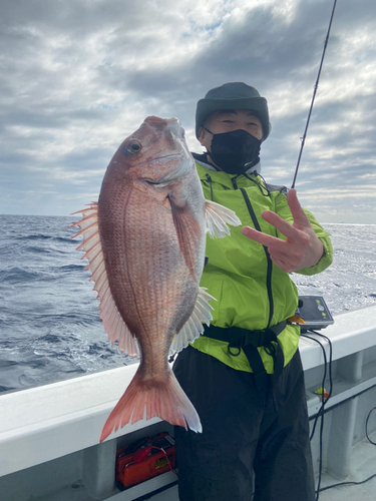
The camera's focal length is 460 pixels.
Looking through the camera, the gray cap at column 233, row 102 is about 1.41 m away.
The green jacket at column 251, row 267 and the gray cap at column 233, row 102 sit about 0.51 m from each other.
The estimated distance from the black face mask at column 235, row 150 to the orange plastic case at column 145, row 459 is 1.00 m.
